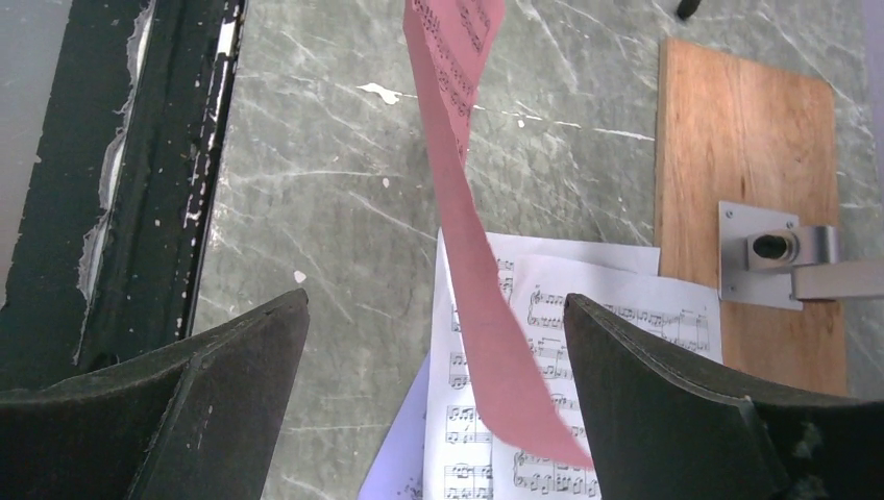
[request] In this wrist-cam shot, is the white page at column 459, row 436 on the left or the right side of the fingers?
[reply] Should be right.
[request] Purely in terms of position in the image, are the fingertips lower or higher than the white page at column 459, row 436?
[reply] In the image, the fingertips appear higher than the white page at column 459, row 436.
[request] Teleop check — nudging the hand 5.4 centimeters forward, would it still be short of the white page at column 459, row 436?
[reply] No.
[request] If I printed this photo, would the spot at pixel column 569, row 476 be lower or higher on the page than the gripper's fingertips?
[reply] The spot at pixel column 569, row 476 is lower in the photo.
